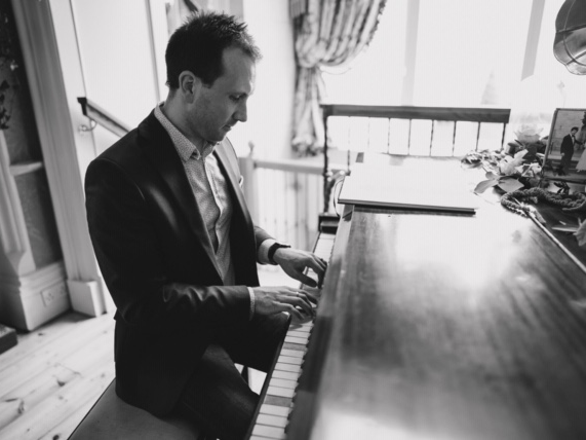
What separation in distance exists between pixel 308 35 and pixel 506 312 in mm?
3402

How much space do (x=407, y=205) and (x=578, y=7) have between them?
2.23 ft

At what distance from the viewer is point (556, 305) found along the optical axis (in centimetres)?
61

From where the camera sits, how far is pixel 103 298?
7.78ft

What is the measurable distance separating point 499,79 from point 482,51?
25cm

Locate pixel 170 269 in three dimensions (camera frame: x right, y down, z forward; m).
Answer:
(-0.30, 0.12, 1.04)

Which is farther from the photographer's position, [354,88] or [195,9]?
[354,88]

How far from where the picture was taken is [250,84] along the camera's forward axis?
1.10 metres

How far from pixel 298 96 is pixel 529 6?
1.86 m

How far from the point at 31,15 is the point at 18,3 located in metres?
0.07

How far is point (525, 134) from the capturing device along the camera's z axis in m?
1.39

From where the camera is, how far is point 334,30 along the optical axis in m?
3.46

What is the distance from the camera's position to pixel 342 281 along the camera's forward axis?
71cm

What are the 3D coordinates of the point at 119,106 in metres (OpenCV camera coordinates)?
(-0.94, -0.62, 2.29)

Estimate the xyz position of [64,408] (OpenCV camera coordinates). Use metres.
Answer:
(-0.96, 0.79, 1.76)

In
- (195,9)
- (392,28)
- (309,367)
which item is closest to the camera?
(309,367)

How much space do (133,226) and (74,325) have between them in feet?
5.58

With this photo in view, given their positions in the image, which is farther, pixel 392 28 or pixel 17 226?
pixel 392 28

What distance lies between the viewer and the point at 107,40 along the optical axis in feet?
7.10

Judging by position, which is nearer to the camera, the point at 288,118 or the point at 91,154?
the point at 91,154

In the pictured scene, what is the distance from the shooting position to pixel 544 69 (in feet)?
9.86

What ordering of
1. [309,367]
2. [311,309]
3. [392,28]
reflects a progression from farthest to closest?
[392,28] → [311,309] → [309,367]

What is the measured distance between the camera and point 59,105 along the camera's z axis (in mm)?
2038
